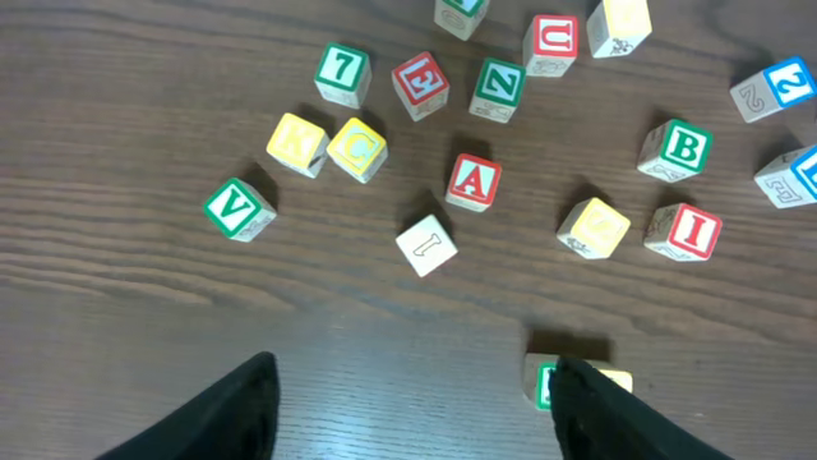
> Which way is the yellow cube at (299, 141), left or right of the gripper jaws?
Aligning the TCP with the yellow cube at (299, 141) requires a shift to the left.
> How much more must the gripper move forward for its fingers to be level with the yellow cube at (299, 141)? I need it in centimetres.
The approach-axis offset between the TCP and the yellow cube at (299, 141) is 20.1 centimetres.
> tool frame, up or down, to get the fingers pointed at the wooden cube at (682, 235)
In the end effector's frame, pointing straight at the wooden cube at (682, 235) requires the gripper to move down.
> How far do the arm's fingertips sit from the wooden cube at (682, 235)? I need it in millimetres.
Distance from the claw tips to the wooden cube at (682, 235) is estimated at 251 millimetres.
